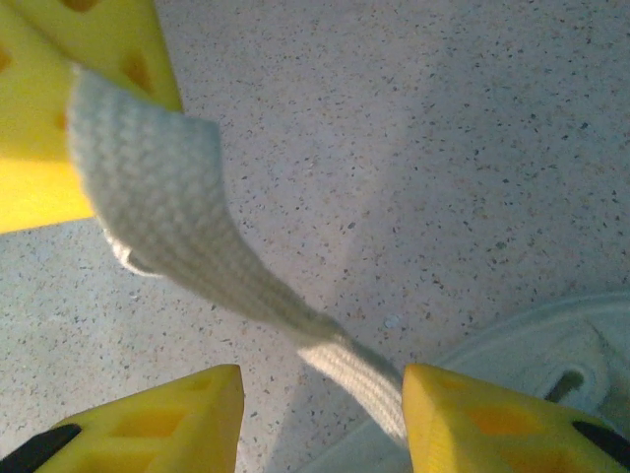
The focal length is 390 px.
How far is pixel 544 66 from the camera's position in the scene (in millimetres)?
236

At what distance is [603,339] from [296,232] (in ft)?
0.558

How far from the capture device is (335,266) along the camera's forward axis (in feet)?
0.773

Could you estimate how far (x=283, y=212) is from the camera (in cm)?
26.3

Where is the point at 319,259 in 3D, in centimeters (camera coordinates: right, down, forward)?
(0.2, 1.2, 24.1)

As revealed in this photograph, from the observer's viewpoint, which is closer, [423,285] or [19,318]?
[423,285]

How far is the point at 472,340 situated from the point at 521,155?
12.0 centimetres

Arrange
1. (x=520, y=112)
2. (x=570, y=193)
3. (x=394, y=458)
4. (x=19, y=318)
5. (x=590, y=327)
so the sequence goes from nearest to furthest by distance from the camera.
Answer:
(x=590, y=327) < (x=394, y=458) < (x=570, y=193) < (x=520, y=112) < (x=19, y=318)

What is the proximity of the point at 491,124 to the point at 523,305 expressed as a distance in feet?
0.367

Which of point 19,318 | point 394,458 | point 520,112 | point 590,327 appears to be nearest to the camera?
point 590,327

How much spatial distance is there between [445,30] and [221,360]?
10.73 inches

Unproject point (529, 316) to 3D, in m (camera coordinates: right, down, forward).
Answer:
(0.087, 0.031, 0.157)

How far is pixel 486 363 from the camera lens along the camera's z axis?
0.150 m

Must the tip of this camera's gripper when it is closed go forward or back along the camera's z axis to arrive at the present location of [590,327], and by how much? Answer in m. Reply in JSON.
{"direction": "forward", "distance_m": 0.048}

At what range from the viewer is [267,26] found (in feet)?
1.134

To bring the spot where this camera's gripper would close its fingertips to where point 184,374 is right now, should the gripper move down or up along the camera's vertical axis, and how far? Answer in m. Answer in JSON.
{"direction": "down", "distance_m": 0.051}

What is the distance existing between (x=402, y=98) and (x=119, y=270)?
0.246m

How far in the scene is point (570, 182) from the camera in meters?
0.206

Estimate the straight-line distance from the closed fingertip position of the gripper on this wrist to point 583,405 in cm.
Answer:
9.5

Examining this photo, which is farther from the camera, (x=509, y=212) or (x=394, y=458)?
(x=509, y=212)

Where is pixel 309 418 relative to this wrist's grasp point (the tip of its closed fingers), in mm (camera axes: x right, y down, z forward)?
(-5, 62, 115)

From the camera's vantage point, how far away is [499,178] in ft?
0.722

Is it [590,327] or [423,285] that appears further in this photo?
[423,285]

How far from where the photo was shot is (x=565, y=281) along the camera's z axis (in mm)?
189

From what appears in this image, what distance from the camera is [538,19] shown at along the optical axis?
250 millimetres

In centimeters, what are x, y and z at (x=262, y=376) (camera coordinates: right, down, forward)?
(-3.2, 8.0, 22.6)

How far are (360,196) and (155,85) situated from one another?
19.6 centimetres
